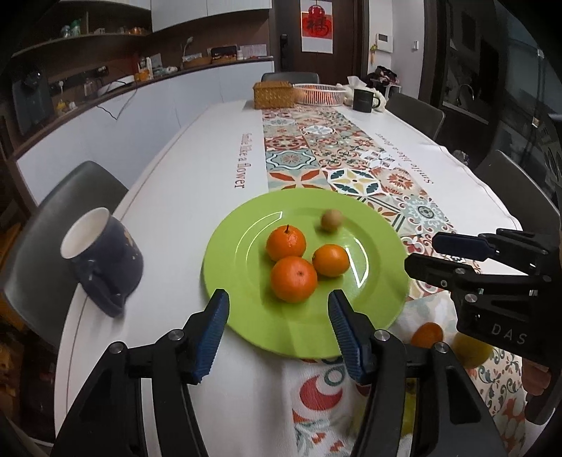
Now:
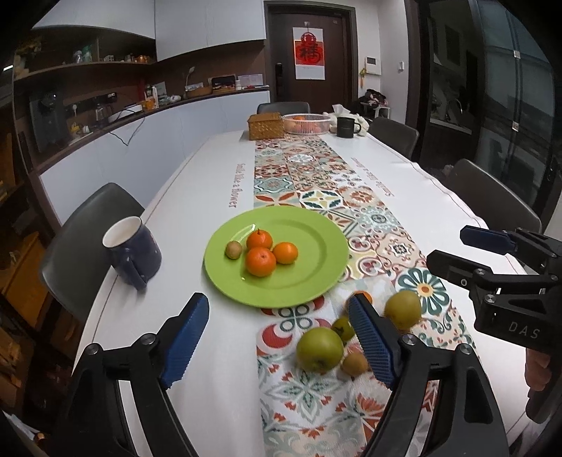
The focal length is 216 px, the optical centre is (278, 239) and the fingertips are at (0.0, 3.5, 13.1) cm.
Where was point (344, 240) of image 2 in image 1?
[402, 244]
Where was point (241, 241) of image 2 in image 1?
[257, 239]
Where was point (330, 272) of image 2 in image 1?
[392, 290]
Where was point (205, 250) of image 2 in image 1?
[205, 250]
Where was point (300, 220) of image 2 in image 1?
[336, 210]
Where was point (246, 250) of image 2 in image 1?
[266, 254]
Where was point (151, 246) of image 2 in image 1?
[127, 250]
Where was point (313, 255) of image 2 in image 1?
[361, 263]
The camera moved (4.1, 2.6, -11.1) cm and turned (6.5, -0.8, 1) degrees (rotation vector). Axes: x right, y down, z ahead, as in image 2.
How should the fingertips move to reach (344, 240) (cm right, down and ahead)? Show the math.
In image 1: (402, 244)
Lens distortion: too large to triangulate
Depth by eye: about 32.5 cm
Right of the camera: about 10.3 cm
Down from the camera: about 0.3 cm
Offset = (right, down, depth) - fingertips = (10.3, 0.3, 32.5) - (0.0, 3.5, 13.1) = (10.3, -3.2, 19.4) cm
Would the fingertips close on that exact spot? no
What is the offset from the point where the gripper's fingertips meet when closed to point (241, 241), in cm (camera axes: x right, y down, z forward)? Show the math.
In image 1: (257, 239)
Lens distortion: small
With the camera's turn undone = (257, 239) rotated by (-6.5, 0.8, -1) degrees = (260, 264)
Disparity in y = 264 - 241 = 23 px
Pixels from centre = 264 - 239 = 25 px
Depth = (focal length * move down - pixels from centre * move ahead) / disparity = (216 * 2.6 - 25 * (-11.1)) / 23 = (561.6 - (-277.5)) / 23 = 839.1 / 23 = 36.5 cm
Right of the camera = (x - centre x) * depth / focal length = (241 - 278) * 36.5 / 216 = -6.3 cm
Down from the camera = (y - centre y) * depth / focal length = (241 - 239) * 36.5 / 216 = 0.3 cm
Offset = (right, down, depth) - fingertips = (-6.3, 0.3, 36.5) - (0.0, 3.5, 13.1) = (-6.3, -3.2, 23.4) cm
Would the fingertips close on that exact spot? no
